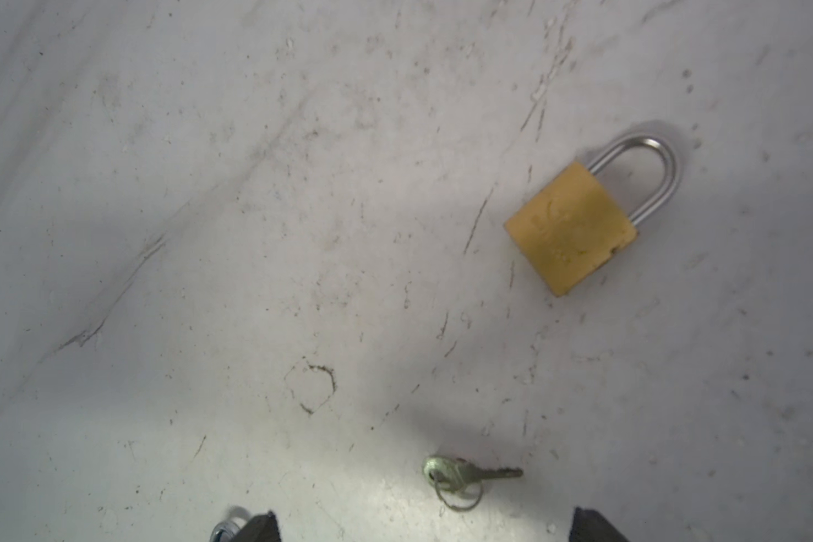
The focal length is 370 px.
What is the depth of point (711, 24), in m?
0.091
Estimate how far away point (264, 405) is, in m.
0.155
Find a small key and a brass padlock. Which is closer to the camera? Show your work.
Small key: at (451, 475), depth ≈ 12.1 cm
Brass padlock: at (568, 228), depth ≈ 9.5 cm
Depths: 9.5 < 12.1
Closer to the camera: brass padlock
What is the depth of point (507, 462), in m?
0.114
